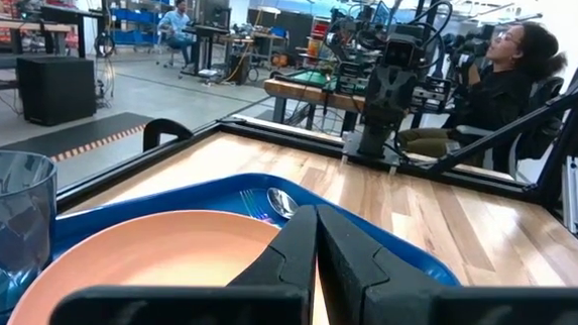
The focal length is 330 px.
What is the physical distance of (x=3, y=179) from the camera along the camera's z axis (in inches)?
10.38

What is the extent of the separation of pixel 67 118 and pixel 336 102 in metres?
2.58

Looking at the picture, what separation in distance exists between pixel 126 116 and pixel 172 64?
111.16 inches

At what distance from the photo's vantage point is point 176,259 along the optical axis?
342mm

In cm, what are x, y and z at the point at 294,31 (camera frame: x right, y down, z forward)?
(7.6, -203.2, 508.3)

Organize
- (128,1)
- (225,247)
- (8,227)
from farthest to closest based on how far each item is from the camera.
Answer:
(128,1) → (225,247) → (8,227)

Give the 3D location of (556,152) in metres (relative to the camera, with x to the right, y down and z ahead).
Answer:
(0.525, -0.019, 0.636)

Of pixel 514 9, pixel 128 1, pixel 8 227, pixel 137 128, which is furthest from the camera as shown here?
pixel 128 1

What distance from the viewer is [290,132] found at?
2.654 feet

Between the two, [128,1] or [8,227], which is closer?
[8,227]

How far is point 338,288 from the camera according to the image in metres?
0.08

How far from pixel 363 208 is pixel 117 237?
361 millimetres

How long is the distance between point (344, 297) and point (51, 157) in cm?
276.6

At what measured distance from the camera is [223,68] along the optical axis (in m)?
5.42

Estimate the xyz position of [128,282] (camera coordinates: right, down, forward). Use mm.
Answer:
(-150, 112, 303)

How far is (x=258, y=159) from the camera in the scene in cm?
65.7

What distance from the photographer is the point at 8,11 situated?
2.88 meters

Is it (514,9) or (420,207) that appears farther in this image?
(514,9)

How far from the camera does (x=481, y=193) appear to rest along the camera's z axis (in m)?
0.68

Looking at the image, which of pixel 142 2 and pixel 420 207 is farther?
pixel 142 2

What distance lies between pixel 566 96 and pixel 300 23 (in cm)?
486.8

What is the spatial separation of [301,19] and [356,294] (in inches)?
213.67

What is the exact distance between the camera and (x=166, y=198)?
429mm
